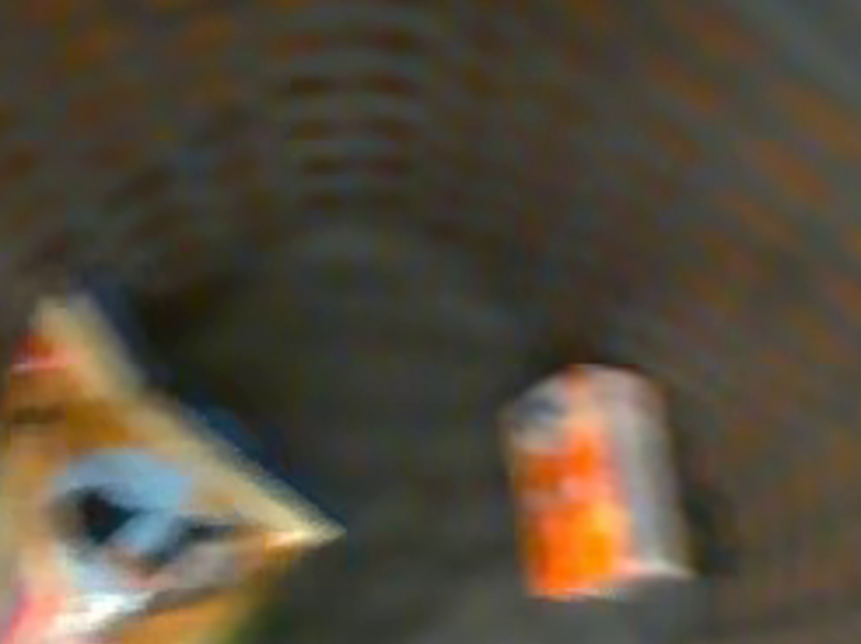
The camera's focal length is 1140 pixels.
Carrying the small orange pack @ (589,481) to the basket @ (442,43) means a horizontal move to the left in the frame.
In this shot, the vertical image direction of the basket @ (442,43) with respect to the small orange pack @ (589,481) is up.
